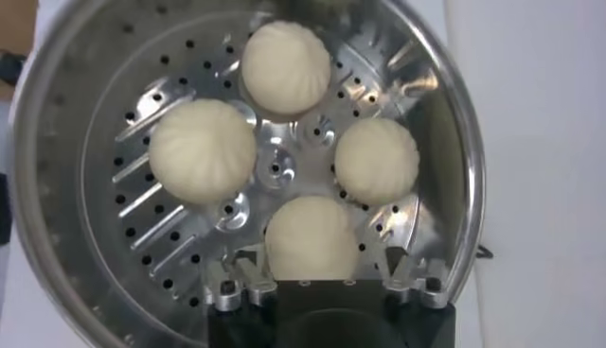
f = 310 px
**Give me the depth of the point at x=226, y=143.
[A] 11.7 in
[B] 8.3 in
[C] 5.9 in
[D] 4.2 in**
[B] 8.3 in

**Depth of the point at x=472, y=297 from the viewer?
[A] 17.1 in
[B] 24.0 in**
[A] 17.1 in

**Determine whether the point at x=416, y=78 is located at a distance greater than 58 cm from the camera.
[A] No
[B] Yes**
[A] No

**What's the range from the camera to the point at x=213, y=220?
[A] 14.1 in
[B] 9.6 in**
[B] 9.6 in

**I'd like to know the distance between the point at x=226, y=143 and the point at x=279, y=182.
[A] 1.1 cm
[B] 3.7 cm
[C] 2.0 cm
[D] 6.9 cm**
[D] 6.9 cm

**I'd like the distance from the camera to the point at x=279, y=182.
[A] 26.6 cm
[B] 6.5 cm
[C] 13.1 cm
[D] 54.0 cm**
[A] 26.6 cm

